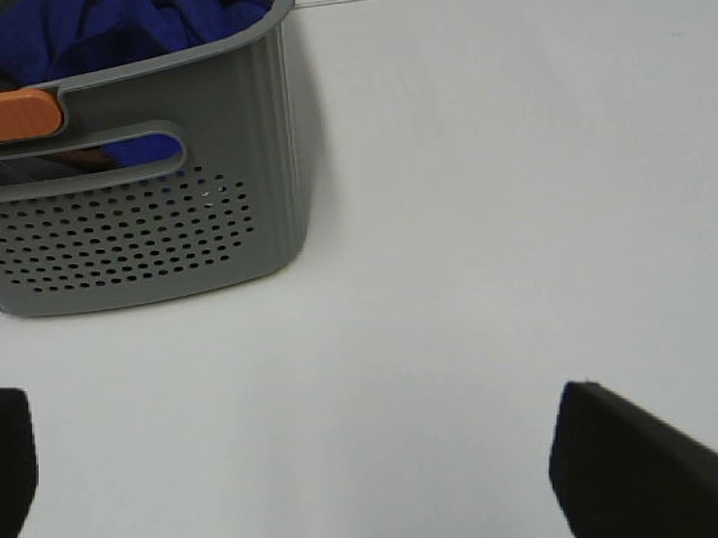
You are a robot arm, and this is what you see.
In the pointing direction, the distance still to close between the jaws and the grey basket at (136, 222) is 27.2cm.
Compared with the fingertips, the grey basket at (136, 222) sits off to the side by 8.9cm left.
